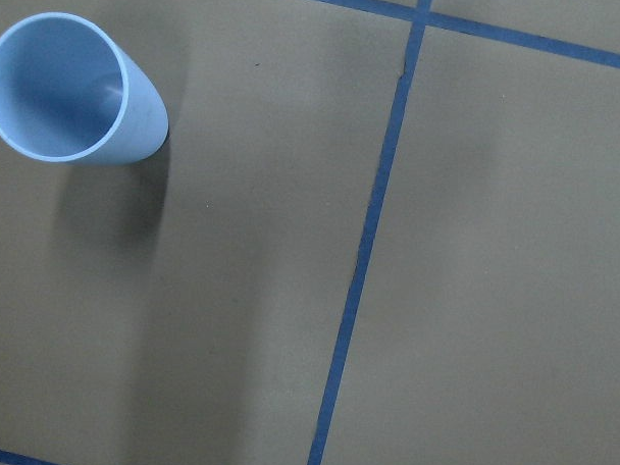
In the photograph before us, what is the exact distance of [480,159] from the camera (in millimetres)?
347

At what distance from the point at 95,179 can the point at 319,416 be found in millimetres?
246

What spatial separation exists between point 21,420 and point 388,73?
384 mm

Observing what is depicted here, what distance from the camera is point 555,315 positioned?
35.0cm

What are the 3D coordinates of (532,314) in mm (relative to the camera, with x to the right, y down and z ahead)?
(166, 61, 351)

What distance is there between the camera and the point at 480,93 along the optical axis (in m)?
0.34

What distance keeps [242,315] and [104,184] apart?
14.3 centimetres

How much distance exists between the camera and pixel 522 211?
1.141 feet

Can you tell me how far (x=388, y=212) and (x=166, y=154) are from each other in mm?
171

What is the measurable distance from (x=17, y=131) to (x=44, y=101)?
3.9 cm

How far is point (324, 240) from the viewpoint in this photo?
0.35 metres

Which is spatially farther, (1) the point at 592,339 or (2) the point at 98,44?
(1) the point at 592,339

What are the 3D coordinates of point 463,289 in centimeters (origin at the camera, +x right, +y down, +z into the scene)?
(11.4, 4.2, 35.1)

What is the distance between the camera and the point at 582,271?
349 millimetres

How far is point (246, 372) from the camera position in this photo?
35.8cm

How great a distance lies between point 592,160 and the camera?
0.34 meters

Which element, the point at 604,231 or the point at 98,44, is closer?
the point at 98,44

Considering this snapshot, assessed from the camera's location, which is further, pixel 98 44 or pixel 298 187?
pixel 298 187

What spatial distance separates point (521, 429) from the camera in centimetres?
35.4

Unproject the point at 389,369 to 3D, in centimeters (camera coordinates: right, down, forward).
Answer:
(5.9, 10.3, 35.5)

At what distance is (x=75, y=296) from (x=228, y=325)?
11.8 centimetres
